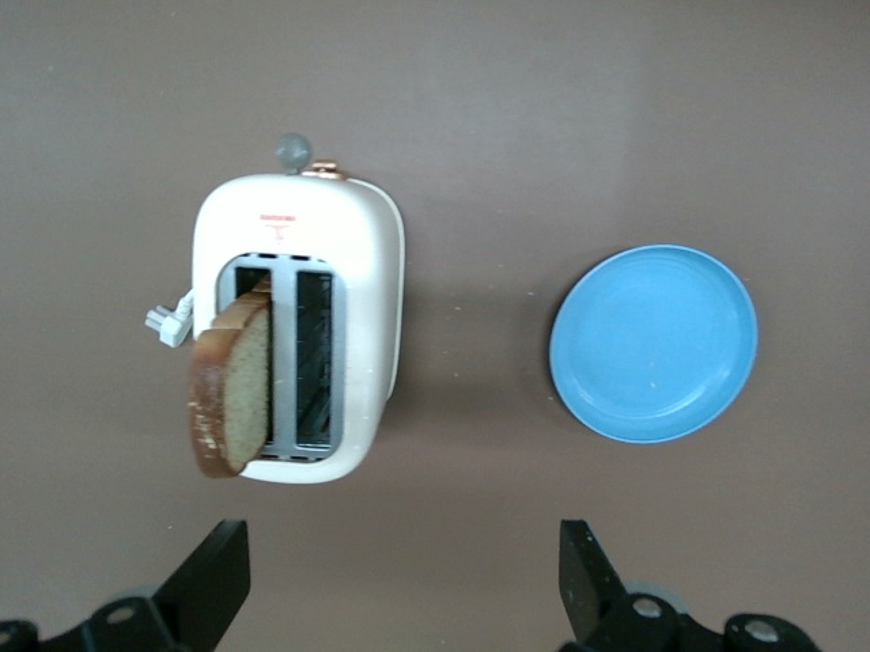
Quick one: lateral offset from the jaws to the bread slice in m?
left by 0.113

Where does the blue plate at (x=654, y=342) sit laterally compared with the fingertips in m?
right by 0.223

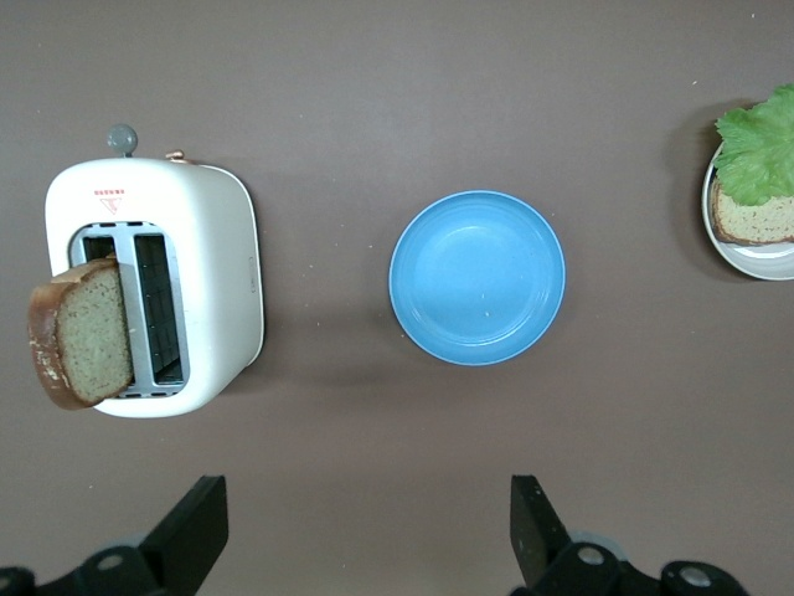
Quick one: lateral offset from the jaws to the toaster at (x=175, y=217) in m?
left by 0.172

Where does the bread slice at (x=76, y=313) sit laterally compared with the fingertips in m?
left by 0.228

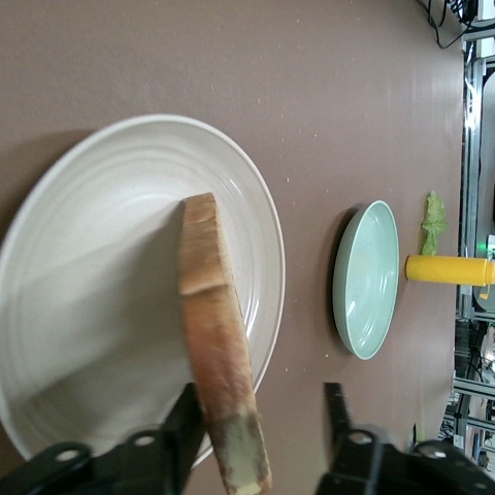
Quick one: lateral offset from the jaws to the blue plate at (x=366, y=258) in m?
right by 0.111

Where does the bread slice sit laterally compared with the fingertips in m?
left by 0.013

